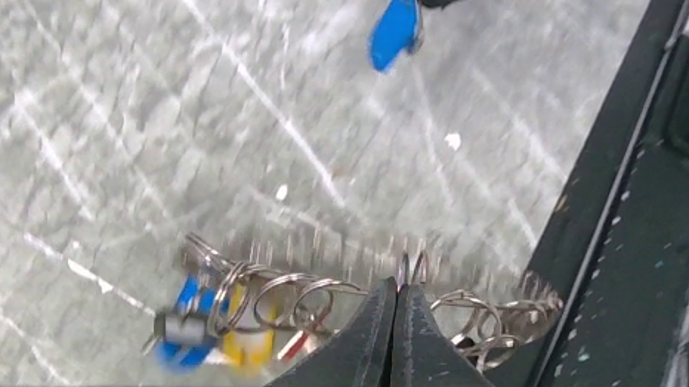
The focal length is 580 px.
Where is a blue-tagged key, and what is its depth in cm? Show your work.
Location: (394, 34)
Edge pixels: (377, 68), (416, 4)
Size in the image = √((416 − 377)² + (68 − 4)²) = 75 px
Real size ≈ 3.3 cm
Distance = focal length × real size / size in the image = 580 × 3.3 / 75 = 25.5 cm
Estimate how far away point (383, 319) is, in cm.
11.4
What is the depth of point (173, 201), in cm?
28.2
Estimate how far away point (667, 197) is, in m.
0.374
